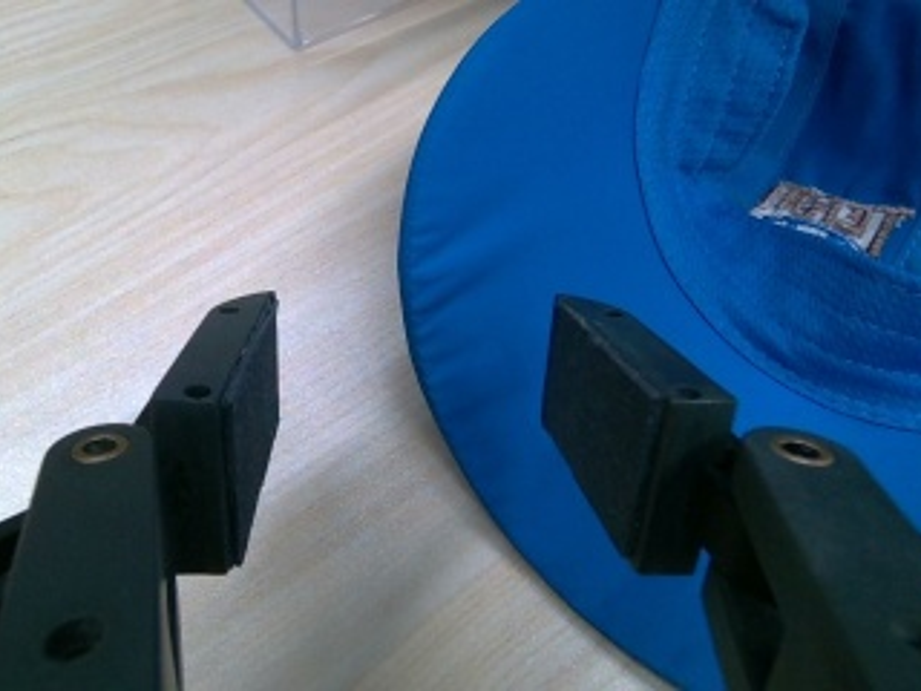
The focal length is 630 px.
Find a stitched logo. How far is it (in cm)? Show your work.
Pixel: (798, 208)
Opposite edges: (760, 203), (889, 231)
Size in the image = √((889 - 760)² + (231 - 203)²) = 132 px
Actual size ≈ 3.0 cm
Distance from the camera = focal length · actual size / size in the image = 630 · 3.0 / 132 = 14.3 cm
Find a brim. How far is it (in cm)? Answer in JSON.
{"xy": [525, 208], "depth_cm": 12.6}
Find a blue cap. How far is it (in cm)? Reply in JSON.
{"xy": [697, 162], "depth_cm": 14.8}
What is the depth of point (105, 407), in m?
0.13
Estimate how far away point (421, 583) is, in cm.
11.4
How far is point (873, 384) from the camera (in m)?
0.12
